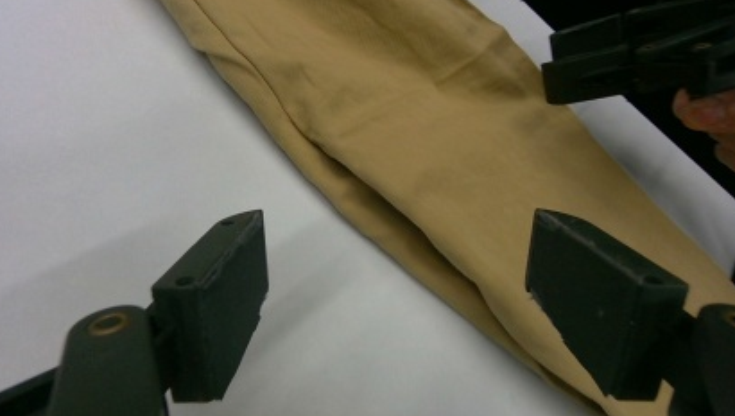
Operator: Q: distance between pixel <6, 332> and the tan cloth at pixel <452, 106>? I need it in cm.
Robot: about 21.1 cm
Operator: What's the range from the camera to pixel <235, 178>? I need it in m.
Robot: about 0.162 m
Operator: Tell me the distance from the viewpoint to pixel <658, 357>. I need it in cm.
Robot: about 6.7 cm
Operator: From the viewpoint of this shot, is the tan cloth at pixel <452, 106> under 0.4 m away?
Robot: yes
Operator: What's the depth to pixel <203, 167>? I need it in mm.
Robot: about 159 mm
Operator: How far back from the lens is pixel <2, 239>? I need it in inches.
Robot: about 4.8 in
